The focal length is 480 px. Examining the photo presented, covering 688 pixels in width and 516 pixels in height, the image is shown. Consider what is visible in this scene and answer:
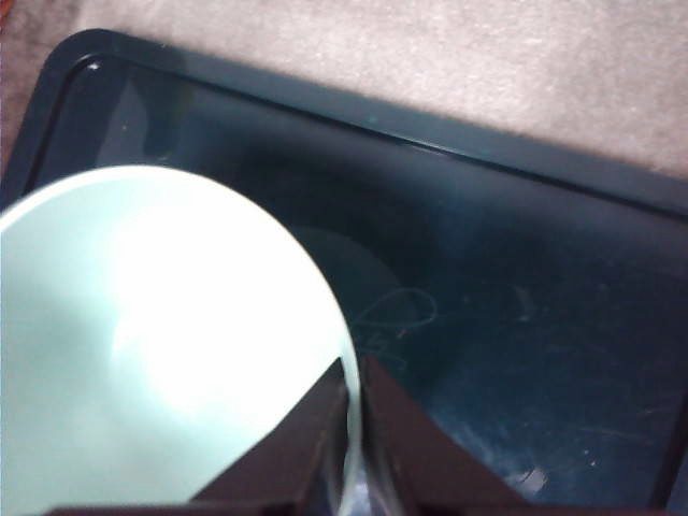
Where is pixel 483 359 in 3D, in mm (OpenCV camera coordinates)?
(41, 32, 151)

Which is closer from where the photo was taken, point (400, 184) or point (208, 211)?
point (208, 211)

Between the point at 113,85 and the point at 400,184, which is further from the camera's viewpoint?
the point at 113,85

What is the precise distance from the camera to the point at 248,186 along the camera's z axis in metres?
0.175

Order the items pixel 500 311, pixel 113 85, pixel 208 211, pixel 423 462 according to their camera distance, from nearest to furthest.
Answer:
pixel 423 462, pixel 208 211, pixel 500 311, pixel 113 85

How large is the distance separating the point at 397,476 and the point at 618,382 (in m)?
0.098

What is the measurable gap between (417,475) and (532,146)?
114mm

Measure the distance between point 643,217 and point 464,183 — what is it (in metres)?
0.053

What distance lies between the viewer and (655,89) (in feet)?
0.489

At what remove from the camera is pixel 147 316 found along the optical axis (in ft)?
0.524

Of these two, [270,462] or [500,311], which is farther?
[500,311]

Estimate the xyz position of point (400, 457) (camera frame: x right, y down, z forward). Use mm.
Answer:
(8, 32, 77)

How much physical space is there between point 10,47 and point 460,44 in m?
0.191

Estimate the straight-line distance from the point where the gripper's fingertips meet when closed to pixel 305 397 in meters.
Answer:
0.027

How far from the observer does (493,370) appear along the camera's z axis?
150 mm

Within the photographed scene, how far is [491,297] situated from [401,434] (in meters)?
0.080

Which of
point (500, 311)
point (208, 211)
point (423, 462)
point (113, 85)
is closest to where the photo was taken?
point (423, 462)

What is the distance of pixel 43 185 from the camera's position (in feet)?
0.643

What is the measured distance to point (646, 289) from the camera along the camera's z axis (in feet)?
0.467

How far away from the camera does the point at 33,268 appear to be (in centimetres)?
13.4

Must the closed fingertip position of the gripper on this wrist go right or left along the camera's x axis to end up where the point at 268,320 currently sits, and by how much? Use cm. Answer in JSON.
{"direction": "left", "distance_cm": 2.8}

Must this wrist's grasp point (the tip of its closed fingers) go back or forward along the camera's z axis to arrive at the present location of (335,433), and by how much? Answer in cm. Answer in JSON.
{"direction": "back", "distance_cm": 3.1}

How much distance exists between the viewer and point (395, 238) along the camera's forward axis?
161 millimetres

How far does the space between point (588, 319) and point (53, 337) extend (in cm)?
16.0

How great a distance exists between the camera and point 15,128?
8.05 inches

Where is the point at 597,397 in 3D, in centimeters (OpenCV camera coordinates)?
(7.2, 4.1, 14.3)

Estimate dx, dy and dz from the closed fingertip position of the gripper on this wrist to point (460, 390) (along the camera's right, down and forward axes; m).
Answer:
(0.033, 0.012, 0.029)
